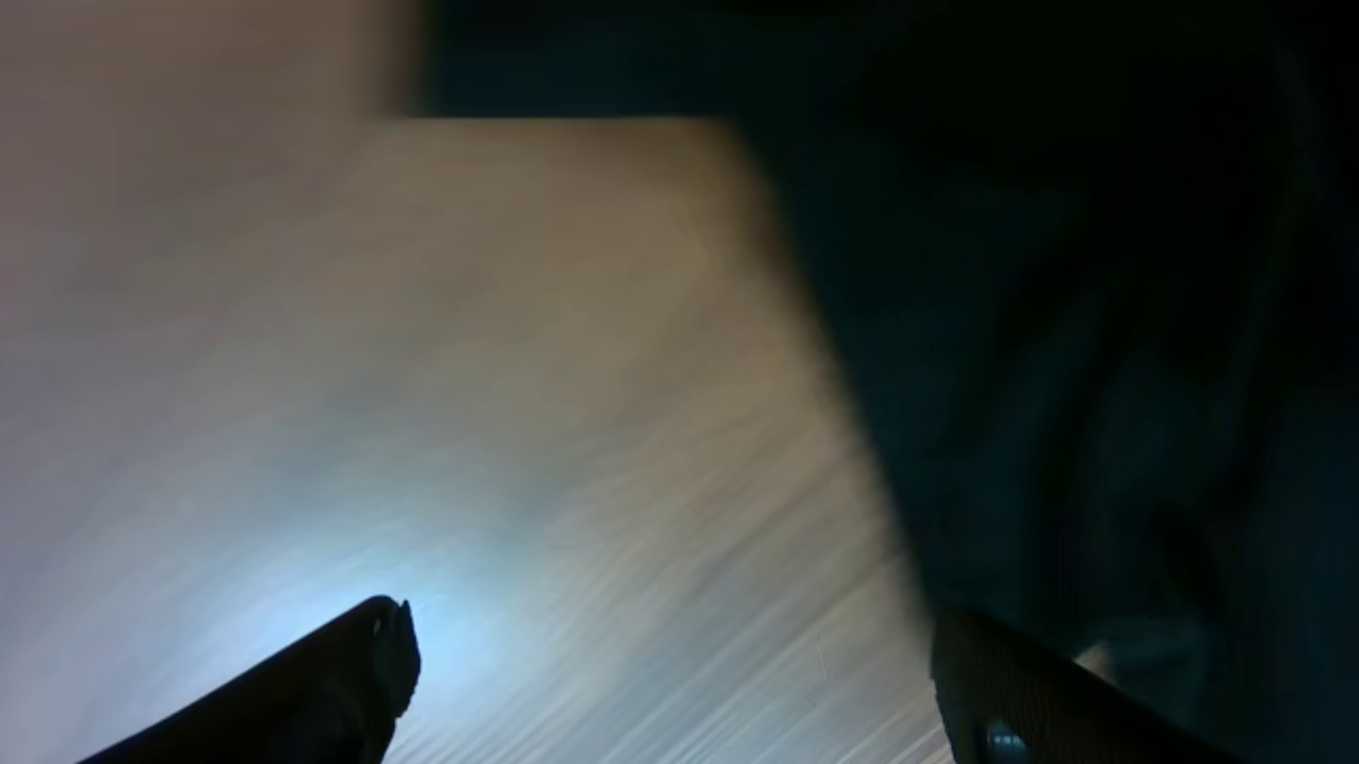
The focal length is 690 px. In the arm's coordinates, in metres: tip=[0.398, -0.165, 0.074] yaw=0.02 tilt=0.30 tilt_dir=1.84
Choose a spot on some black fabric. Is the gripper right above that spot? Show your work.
Black fabric: pixel (1058, 166)
Where the gripper would land: (699, 468)
Offset right in the image ~ 0.084 m
Offset up in the image ~ 0.075 m
Image right, in the arm's axes = (cos(yaw), sin(yaw)) = (cos(0.02), sin(0.02)) = (1.000, 0.020)
Image up, in the arm's axes = (-sin(yaw), cos(yaw)) = (-0.020, 1.000)
Move = offset right * image right + offset up * image up = 0.084 * (1.000, 0.020) + 0.075 * (-0.020, 1.000) = (0.083, 0.077) m
Target = tip + move = (0.398, -0.165) + (0.083, 0.077) = (0.481, -0.088) m
Distance to move = sqrt(0.083**2 + 0.077**2) = 0.113 m
Lined up (within 0.02 m)? 0.113 >= 0.02, so no
